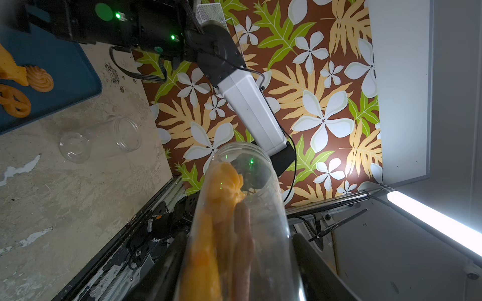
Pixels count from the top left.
(1) Right or left: which way to slide the gripper toward the swirl at 41,82?
Solution: left
(2) How much does the wrist need to advance for the fingertips to be even with the swirl at 41,82?
Solution: 10 in
(3) Teleop question: on the wrist feed, do I drive up or down to aim at the swirl at 41,82?
Solution: up
